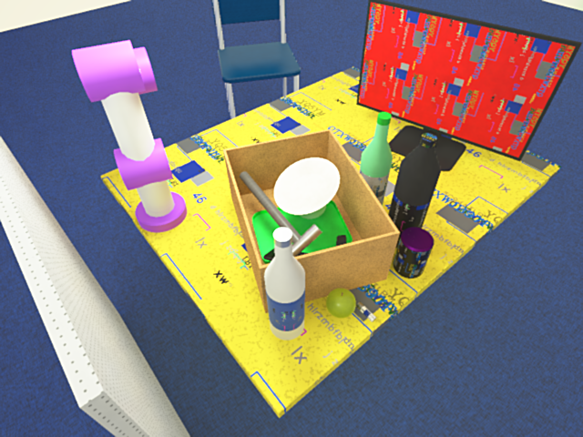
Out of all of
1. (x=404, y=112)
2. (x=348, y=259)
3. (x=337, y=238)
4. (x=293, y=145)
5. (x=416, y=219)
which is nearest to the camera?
(x=348, y=259)

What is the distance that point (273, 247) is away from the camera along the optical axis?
3.273 feet

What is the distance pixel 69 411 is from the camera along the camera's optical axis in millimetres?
1384

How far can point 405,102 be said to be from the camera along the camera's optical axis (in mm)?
1224

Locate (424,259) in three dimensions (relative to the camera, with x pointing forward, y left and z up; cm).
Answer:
(88.1, -30.3, -9.4)

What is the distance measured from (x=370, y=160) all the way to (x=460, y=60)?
41.0cm

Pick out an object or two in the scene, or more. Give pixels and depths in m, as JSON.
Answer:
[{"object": "can", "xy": [413, 252], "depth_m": 0.860}, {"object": "bottle", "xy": [378, 158], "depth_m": 0.925}, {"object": "monitor", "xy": [458, 79], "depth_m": 1.084}, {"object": "plate", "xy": [306, 186], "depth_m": 0.984}]

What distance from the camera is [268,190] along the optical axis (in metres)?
1.149

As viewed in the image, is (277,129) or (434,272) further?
(277,129)

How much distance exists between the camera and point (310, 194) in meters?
0.965

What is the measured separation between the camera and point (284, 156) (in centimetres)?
108.2

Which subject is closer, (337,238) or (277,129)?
(337,238)

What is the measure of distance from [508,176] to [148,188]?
1.040 m

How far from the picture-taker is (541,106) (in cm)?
99.8

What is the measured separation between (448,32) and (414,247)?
0.598 meters

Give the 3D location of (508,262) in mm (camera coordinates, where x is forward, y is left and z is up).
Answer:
(1800, -1007, -205)

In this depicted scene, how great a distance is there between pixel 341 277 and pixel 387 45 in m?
0.724

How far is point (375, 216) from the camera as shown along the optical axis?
2.929 ft
